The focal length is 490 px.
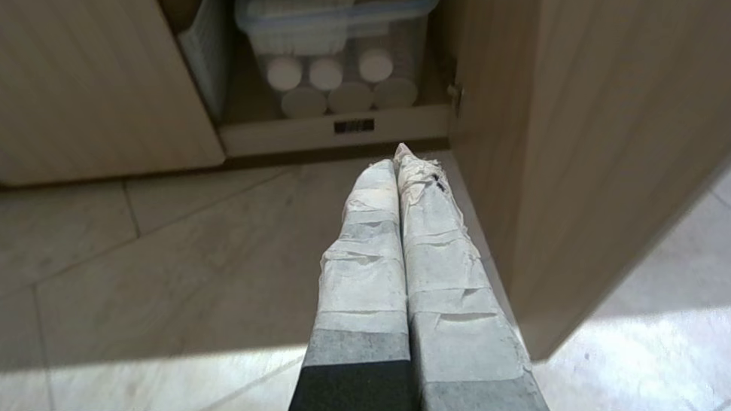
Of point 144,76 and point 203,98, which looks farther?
point 203,98

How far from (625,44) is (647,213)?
0.399ft

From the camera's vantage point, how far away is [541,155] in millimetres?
505

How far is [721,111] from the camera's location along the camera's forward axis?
268 millimetres

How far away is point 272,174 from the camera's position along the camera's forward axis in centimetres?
90.5

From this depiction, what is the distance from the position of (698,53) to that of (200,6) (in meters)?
0.685

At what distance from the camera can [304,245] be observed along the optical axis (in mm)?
819

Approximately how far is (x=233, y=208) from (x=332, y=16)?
38.1 centimetres

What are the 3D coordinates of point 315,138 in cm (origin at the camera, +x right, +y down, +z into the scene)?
(-9.1, -12.0, 85.5)

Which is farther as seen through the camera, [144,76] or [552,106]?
[144,76]

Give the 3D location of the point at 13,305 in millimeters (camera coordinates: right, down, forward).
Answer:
(-582, 165, 780)

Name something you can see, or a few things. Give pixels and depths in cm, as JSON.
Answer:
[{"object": "swung-out door", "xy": [612, 114], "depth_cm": 36.9}]

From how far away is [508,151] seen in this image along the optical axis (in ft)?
1.937

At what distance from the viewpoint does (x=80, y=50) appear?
63.2 cm

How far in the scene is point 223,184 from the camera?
2.951 ft

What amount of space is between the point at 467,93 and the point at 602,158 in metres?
0.338

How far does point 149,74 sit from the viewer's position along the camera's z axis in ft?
2.219

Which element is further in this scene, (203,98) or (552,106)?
(203,98)
